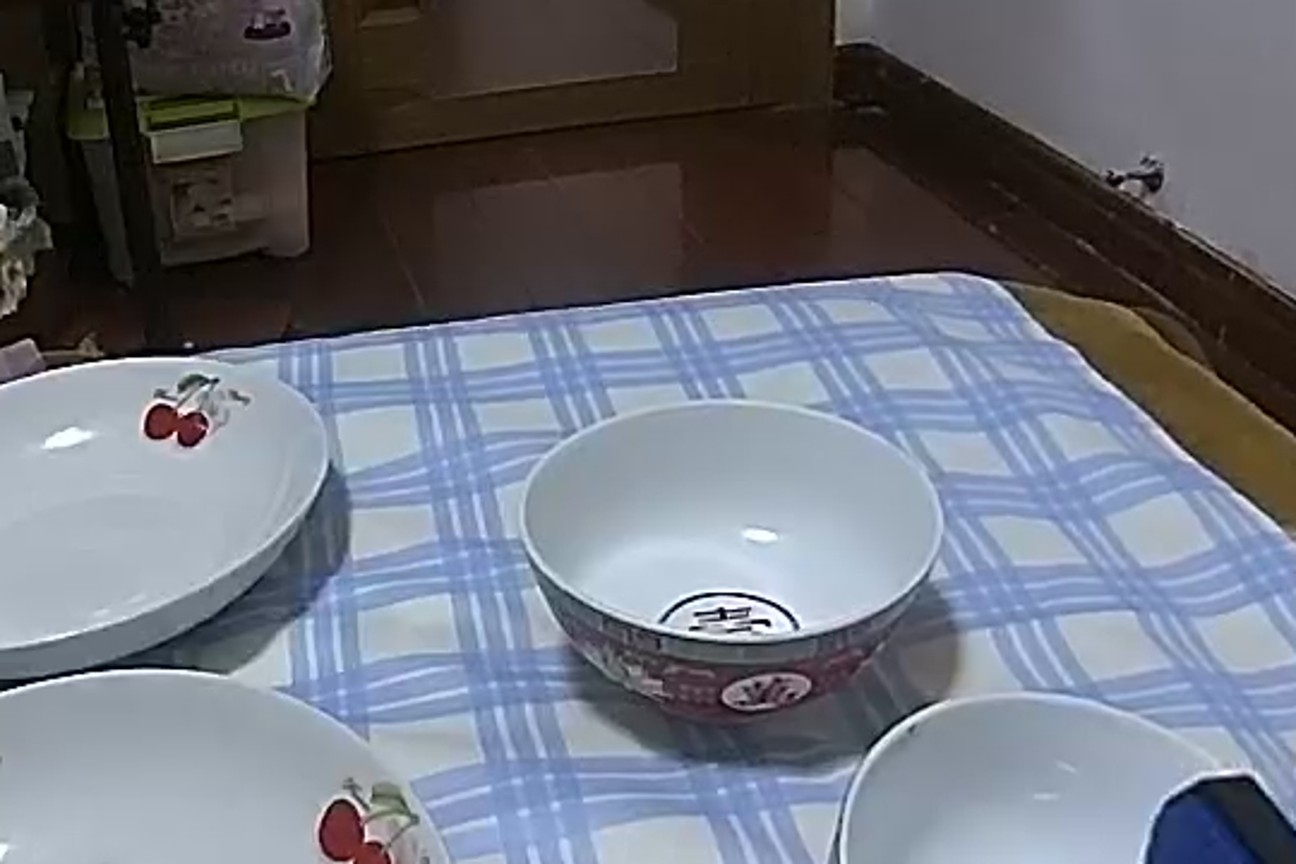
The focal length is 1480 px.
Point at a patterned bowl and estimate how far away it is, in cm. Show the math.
Location: (718, 562)
Endpoints: (529, 560), (934, 560)
Size in pixels = 934 - 529 = 405 px
Real size ~ 11.0 cm
Depth = focal length * real size / size in pixels = 1480 * 11.0 / 405 = 40.2 cm
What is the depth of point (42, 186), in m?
1.714
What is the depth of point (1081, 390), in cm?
55.0
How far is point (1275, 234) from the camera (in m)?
1.389
